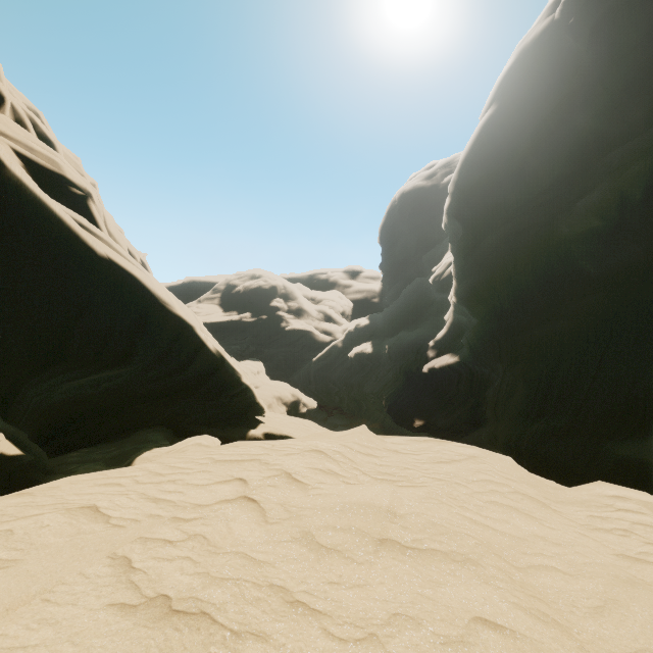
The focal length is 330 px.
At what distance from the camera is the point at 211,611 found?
1736 millimetres

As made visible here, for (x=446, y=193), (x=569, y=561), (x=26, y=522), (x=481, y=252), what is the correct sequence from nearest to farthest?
(x=26, y=522)
(x=569, y=561)
(x=481, y=252)
(x=446, y=193)

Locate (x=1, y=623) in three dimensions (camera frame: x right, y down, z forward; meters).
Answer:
(-1.55, 1.42, 1.56)

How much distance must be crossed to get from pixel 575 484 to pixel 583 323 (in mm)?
8654

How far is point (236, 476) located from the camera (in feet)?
11.1

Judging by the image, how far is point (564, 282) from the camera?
20.2 meters

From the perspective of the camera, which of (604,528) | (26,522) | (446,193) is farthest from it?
(446,193)

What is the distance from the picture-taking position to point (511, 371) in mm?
22219

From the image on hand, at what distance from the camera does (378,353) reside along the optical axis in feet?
172

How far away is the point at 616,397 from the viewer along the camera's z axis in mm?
15148

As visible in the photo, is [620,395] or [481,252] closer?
[620,395]

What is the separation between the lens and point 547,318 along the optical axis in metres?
21.0

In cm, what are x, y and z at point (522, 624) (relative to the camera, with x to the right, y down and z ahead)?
(123, 187, 204)

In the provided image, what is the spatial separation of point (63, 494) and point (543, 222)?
26.3 meters

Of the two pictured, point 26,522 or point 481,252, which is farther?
point 481,252

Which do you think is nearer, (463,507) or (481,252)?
(463,507)

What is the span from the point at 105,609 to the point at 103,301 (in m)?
9.32

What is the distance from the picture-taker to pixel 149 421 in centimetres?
1319

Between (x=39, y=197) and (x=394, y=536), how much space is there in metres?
10.2

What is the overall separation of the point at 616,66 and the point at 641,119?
3001 millimetres

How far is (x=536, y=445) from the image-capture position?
696 inches

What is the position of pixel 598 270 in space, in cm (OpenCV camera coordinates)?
(1559, -319, 1872)

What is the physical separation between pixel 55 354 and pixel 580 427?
2159cm
